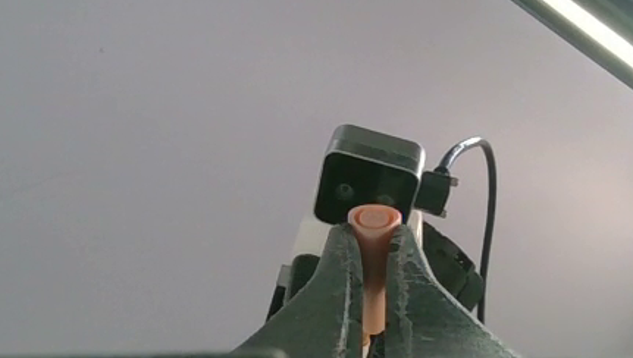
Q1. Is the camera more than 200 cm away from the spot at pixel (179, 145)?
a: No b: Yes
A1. a

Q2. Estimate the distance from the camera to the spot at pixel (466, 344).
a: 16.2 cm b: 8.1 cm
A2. b

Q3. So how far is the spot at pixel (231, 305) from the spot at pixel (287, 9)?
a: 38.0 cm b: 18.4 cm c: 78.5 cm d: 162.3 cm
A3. a

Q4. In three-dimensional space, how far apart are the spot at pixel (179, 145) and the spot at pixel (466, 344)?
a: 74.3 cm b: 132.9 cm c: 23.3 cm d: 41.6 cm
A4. a

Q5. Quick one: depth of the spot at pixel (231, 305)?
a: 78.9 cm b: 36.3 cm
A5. a

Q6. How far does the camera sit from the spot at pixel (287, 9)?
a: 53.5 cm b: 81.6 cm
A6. b

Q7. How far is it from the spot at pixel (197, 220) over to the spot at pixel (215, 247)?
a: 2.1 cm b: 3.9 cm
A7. b

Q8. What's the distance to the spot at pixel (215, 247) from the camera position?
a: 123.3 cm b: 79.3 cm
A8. b

